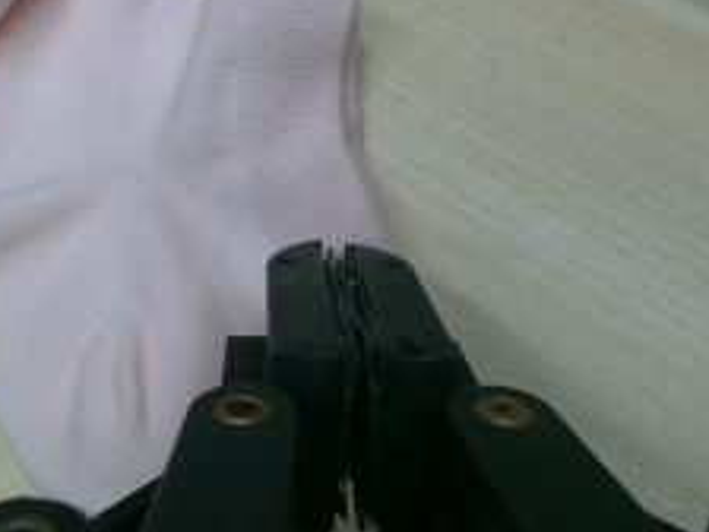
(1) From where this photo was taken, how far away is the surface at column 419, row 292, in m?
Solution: 0.085 meters from the camera.
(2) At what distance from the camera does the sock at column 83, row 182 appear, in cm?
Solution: The depth is 10.9 centimeters.
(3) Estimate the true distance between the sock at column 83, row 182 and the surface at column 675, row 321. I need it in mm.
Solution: The distance is about 97 millimeters.
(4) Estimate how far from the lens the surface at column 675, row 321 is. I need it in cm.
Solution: 11.4 centimeters or so.
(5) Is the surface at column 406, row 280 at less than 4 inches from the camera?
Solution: Yes
